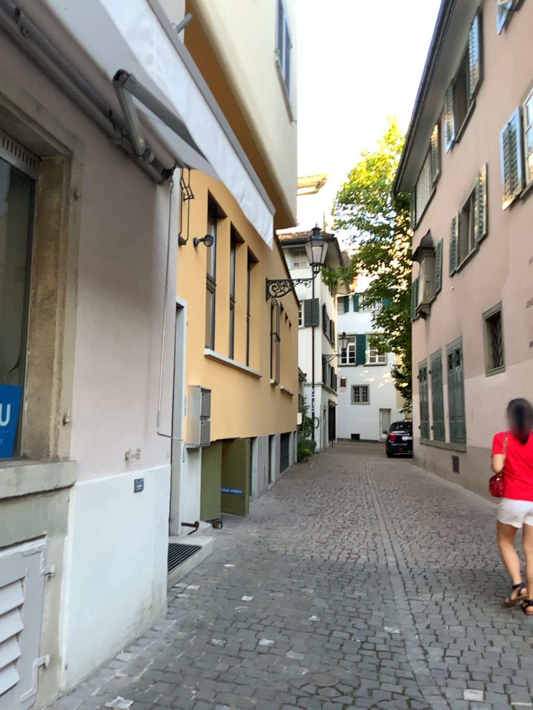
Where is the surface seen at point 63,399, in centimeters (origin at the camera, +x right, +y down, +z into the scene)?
(-98, 25, 285)

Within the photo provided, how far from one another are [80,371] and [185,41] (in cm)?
163

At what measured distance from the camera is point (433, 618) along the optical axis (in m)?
4.16

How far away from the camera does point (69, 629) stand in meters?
2.82

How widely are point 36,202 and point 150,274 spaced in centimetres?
100

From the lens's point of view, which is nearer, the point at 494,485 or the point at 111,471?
the point at 111,471

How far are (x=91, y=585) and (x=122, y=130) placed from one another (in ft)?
8.08

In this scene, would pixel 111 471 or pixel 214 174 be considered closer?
pixel 214 174

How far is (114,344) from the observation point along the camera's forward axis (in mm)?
3342

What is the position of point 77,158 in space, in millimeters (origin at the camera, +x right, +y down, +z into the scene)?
(-958, -967, 3004)

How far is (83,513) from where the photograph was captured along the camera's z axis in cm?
296

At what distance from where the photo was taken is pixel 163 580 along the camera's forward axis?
412cm

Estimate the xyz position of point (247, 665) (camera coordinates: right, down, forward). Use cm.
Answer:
(-10, 176, 325)

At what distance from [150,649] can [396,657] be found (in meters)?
1.45

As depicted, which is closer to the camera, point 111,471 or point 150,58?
point 150,58

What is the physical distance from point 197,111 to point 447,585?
4312 mm

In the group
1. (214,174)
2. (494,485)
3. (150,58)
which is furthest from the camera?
(494,485)

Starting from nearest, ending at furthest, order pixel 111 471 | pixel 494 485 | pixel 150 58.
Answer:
1. pixel 150 58
2. pixel 111 471
3. pixel 494 485

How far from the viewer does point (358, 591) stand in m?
4.73

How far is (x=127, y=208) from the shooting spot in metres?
3.60

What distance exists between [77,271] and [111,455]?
41.3 inches

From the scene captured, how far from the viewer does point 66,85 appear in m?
2.85

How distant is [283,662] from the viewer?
10.9ft
